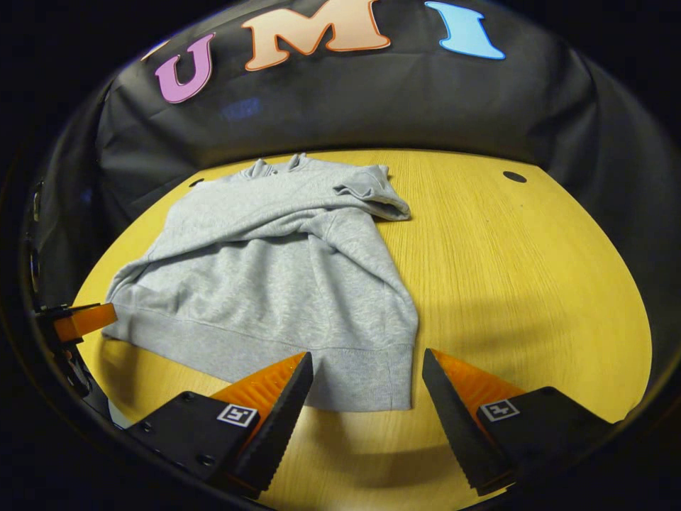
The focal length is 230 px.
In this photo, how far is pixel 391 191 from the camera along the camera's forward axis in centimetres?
29.7

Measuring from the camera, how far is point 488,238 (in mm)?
225

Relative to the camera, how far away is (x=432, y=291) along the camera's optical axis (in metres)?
0.187

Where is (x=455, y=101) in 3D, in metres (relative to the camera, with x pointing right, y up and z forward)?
(0.252, 0.414, 0.361)

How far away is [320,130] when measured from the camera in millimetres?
503

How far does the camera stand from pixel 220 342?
0.565ft

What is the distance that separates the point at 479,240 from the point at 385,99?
0.440 metres

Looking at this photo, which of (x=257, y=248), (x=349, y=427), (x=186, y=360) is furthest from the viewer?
(x=257, y=248)

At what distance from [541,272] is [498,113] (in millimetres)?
476

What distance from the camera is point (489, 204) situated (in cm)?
27.7

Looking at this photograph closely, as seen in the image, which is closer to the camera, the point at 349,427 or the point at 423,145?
the point at 349,427

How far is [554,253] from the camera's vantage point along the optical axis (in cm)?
18.9

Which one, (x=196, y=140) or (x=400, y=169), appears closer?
(x=400, y=169)

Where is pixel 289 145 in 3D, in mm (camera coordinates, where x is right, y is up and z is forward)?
(-148, 342, 550)

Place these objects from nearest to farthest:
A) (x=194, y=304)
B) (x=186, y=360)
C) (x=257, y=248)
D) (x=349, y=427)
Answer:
(x=349, y=427), (x=186, y=360), (x=194, y=304), (x=257, y=248)

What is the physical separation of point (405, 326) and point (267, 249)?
0.176 meters

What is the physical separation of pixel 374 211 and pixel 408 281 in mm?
103

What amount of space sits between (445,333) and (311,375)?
0.353 feet

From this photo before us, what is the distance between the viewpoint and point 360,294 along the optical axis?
19.8cm

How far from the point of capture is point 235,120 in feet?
1.636

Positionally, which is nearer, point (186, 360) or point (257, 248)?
point (186, 360)

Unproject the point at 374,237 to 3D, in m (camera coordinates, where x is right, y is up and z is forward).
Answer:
(0.033, 0.020, 0.222)

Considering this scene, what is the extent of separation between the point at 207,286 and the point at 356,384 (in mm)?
191
